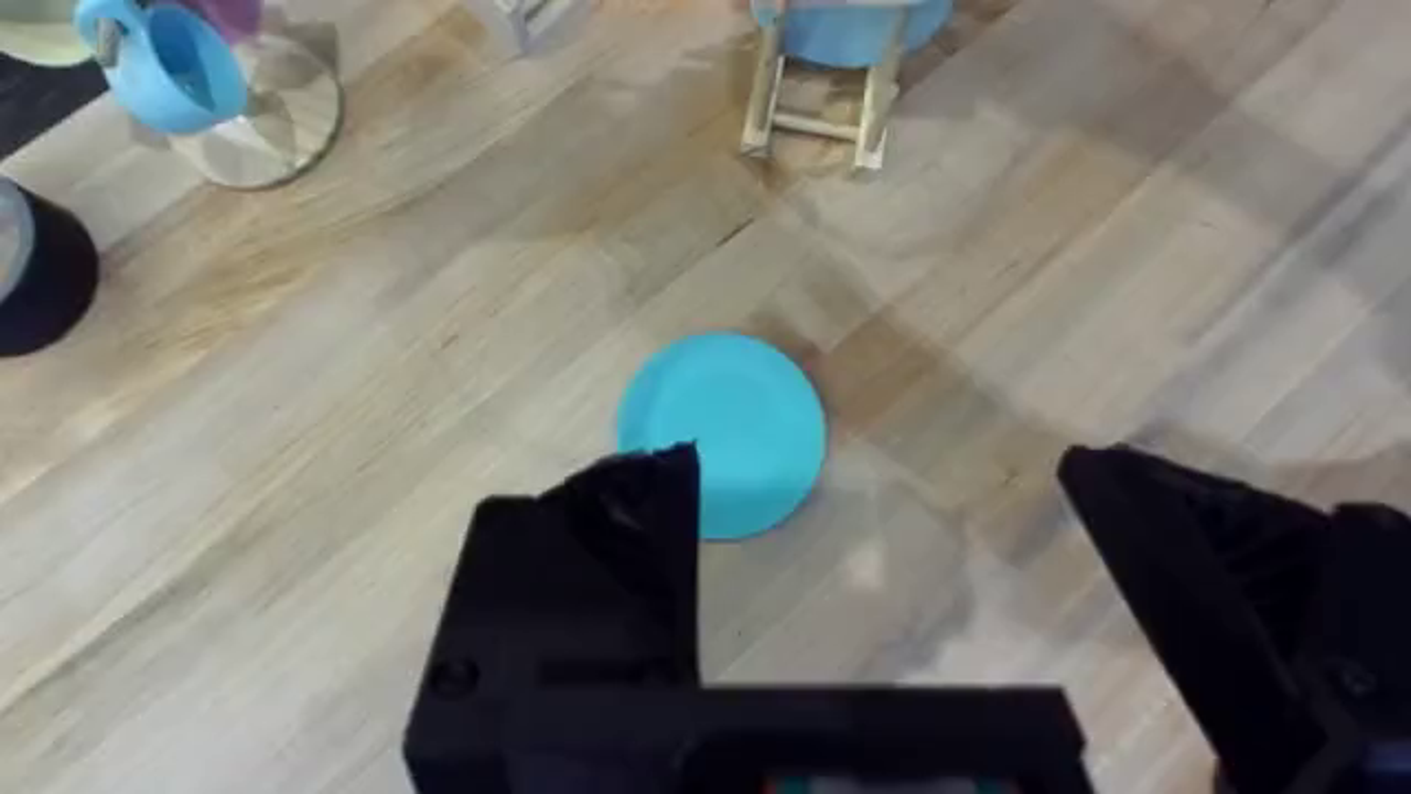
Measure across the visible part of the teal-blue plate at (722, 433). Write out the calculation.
Physical span ≈ 11.7 cm
Edge pixels: (652, 353), (801, 503)
Span in the image = √((801 - 652)² + (503 - 353)²) = 211 px
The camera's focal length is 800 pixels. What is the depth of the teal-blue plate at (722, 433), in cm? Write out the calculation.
Distance from the camera = focal length × physical span / span in the image = 800 × 11.7 / 211 = 44.4 cm
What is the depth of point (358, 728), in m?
0.414
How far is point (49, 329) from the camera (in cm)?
44.6
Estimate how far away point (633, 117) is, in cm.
49.0
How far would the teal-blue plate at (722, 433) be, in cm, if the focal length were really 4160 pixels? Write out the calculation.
Distance from the camera = focal length × physical span / span in the image = 4160 × 11.7 / 211 = 230.7 cm
